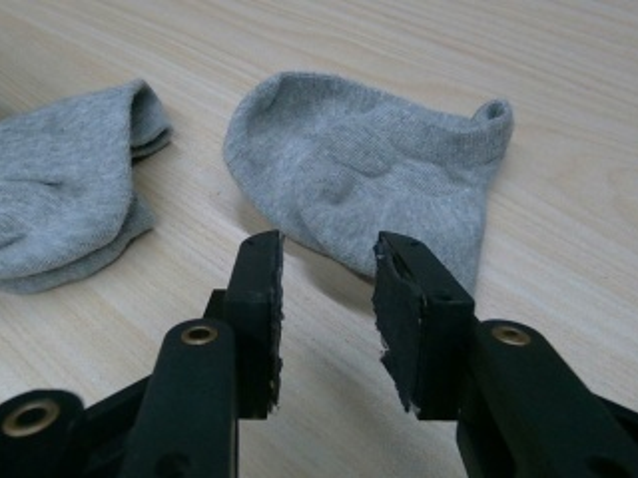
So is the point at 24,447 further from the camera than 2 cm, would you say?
Yes.

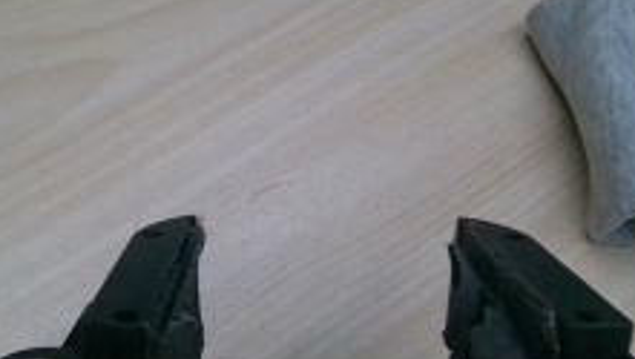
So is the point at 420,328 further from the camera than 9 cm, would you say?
Yes.

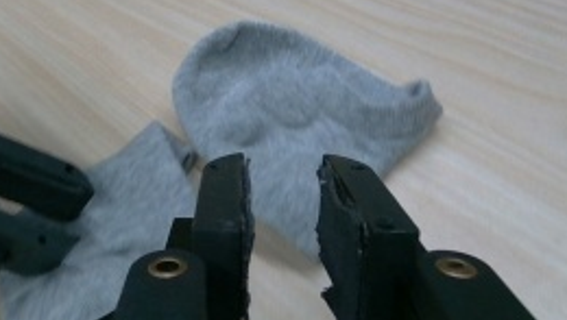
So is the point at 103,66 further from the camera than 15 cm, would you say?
Yes.

